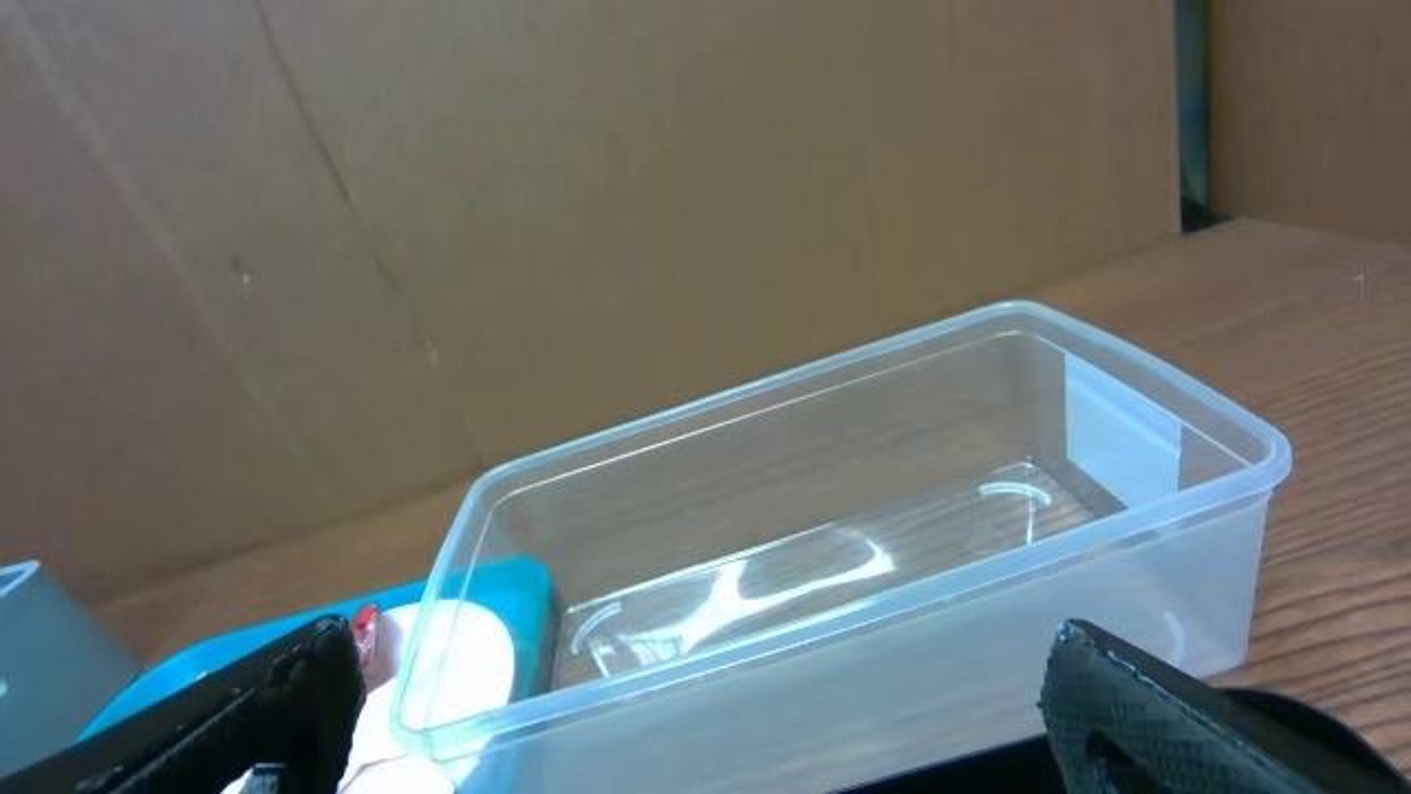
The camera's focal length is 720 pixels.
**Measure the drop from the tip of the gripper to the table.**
~19.1 cm

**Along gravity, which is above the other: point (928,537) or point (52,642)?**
point (52,642)

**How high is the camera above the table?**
~25.8 cm

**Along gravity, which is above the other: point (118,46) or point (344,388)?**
point (118,46)

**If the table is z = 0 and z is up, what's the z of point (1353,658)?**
~0.0 cm

